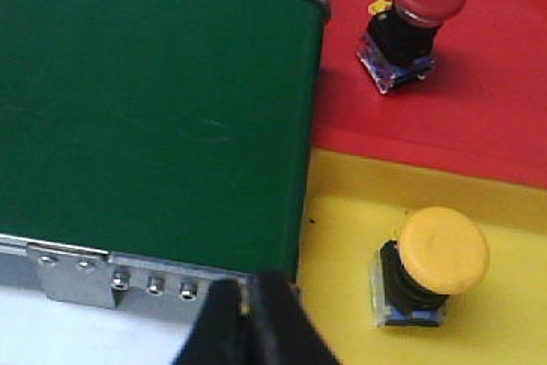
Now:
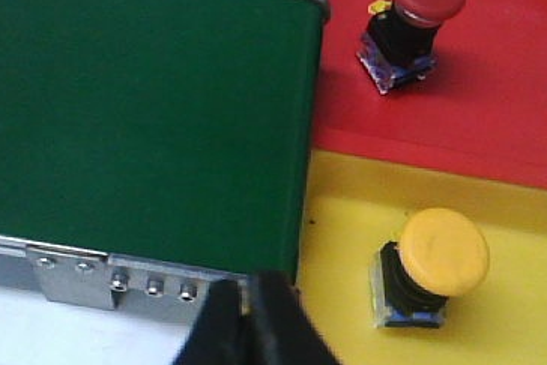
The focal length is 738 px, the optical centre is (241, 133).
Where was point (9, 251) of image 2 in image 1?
[11, 250]
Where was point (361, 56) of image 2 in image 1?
[361, 56]
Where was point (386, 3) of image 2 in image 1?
[387, 3]
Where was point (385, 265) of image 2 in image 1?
[385, 263]
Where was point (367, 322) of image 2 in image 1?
[367, 320]
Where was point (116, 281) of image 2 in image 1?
[117, 280]
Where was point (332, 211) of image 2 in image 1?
[333, 210]
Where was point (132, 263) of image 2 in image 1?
[133, 262]
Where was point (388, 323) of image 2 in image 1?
[388, 322]
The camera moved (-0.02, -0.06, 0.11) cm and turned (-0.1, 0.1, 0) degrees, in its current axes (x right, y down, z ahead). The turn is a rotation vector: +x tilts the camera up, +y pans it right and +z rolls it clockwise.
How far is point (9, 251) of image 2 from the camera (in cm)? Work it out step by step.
Same point in image 1: (11, 250)
Lens distortion: small
With the camera's turn undone = (11, 250) rotated by (0.1, -0.1, 0) degrees = (10, 249)
Disparity in y = 249 - 251 = -2 px, too small to triangulate
Depth: about 30.8 cm
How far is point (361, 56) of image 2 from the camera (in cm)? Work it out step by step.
Same point in image 1: (361, 56)
Lens distortion: small
With the camera's turn undone = (361, 56) rotated by (0.1, -0.1, 0) degrees = (360, 55)
Disparity in x = 360 - 361 = -1 px, too small to triangulate
Depth: about 43.2 cm
